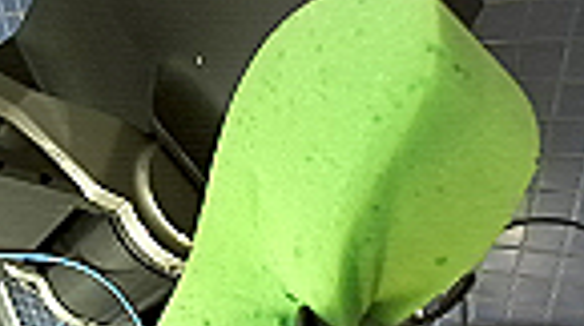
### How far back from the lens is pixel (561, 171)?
approximately 52.0 centimetres

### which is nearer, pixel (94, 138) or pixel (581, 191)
pixel (94, 138)

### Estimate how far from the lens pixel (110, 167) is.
approximately 24.8 centimetres

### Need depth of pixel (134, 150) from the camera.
approximately 26.8 centimetres

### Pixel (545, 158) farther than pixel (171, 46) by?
approximately 21.4 centimetres

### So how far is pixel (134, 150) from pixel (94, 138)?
approximately 3.0 centimetres

